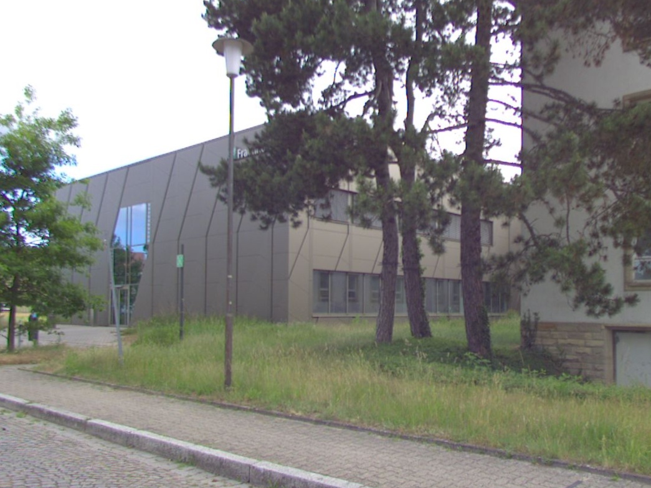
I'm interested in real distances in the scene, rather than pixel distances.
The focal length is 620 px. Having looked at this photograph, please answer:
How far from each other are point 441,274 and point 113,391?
2786 cm

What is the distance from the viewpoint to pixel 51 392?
11253 mm

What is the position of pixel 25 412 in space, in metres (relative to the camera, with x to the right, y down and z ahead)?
(-4.50, 2.49, 9.65)

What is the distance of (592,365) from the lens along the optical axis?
18.0 metres

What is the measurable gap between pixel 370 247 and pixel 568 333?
1516cm

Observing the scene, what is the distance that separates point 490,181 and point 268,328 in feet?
55.8

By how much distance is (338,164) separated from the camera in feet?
43.4

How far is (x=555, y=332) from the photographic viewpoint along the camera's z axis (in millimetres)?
18974

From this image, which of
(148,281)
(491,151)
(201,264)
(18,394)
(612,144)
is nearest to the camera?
(18,394)

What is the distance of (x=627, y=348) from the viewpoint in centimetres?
1774

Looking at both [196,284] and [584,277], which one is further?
[196,284]

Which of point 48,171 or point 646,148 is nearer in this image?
point 646,148

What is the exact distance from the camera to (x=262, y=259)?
29988 mm

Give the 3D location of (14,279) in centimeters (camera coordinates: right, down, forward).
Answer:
(-829, 95, 1744)

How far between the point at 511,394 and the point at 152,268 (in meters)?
30.6

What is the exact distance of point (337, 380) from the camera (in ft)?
30.9

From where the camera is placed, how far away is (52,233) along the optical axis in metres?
18.3

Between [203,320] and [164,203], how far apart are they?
11.4 metres

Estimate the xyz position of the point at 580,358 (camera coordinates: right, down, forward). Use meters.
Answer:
(7.85, 3.42, 18.34)

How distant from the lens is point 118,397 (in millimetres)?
10305

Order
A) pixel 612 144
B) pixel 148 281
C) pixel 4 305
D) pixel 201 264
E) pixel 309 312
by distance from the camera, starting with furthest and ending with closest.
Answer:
pixel 148 281 > pixel 201 264 > pixel 309 312 > pixel 4 305 > pixel 612 144

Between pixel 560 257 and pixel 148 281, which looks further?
pixel 148 281

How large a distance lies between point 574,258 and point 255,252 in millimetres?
21037
